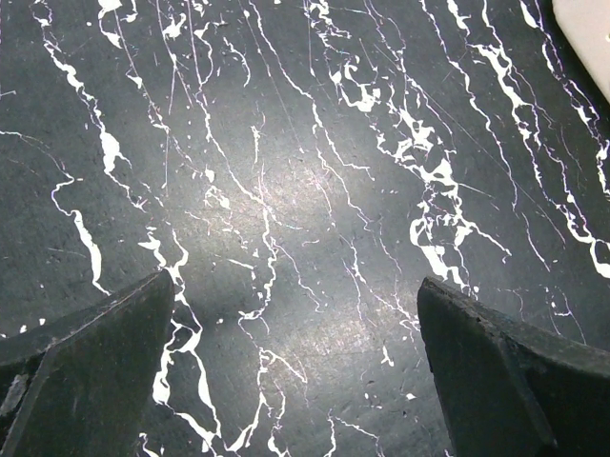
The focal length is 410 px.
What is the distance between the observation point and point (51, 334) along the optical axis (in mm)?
86

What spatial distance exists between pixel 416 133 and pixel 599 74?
176 mm

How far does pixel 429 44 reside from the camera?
1.123 feet

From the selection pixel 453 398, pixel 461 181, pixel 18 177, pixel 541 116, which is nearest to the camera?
pixel 453 398

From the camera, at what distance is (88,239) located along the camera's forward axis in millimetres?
267

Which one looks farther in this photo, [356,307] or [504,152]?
[504,152]

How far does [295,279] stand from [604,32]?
0.32m

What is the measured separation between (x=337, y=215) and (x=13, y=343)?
24.4cm

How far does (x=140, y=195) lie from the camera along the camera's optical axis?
0.28 m

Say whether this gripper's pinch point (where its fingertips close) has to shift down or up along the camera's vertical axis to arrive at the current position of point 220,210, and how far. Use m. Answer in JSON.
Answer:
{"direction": "up", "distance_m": 0.033}

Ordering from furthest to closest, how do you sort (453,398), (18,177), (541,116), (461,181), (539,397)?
1. (541,116)
2. (461,181)
3. (18,177)
4. (453,398)
5. (539,397)

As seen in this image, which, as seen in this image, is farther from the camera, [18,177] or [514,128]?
[514,128]

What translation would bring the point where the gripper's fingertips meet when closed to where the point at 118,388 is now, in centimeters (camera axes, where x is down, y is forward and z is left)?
(2.0, -4.8, 4.2)

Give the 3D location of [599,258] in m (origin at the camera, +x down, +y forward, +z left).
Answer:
(0.026, 0.357, -0.256)

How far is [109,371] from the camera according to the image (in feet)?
0.31

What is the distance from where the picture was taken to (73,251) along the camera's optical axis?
0.26m

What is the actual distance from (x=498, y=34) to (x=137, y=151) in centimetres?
31.5

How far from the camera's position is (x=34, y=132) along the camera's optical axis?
26.7 cm

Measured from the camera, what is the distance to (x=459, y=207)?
0.33 meters

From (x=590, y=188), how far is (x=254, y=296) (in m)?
0.31

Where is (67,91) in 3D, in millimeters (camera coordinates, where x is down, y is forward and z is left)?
(-92, 274, 161)

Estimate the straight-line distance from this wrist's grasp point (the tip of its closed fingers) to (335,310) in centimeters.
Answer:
15.8

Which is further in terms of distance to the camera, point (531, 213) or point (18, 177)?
point (531, 213)

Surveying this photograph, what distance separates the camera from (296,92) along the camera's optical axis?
0.31m

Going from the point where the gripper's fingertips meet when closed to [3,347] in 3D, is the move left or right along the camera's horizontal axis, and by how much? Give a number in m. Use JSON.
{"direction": "left", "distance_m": 0.055}

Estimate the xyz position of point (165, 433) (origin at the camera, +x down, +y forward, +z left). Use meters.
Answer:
(0.134, 0.265, 0.091)

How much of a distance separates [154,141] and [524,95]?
0.31 m
